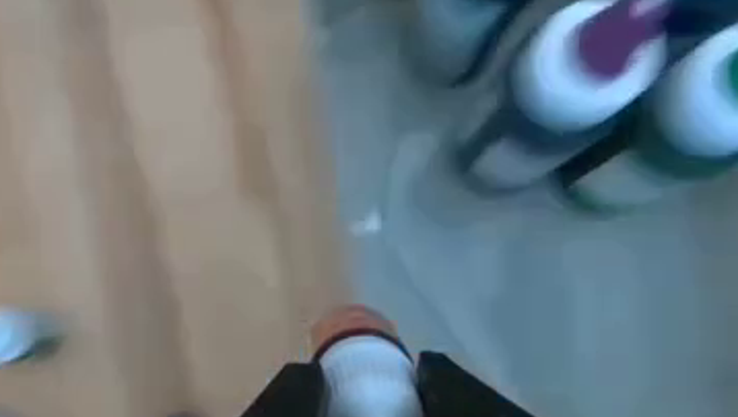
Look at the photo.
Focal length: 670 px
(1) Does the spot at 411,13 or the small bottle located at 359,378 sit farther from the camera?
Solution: the spot at 411,13
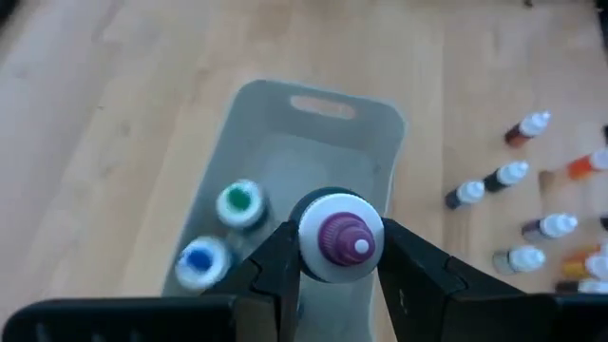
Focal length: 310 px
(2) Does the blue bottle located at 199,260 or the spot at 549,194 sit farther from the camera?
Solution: the spot at 549,194
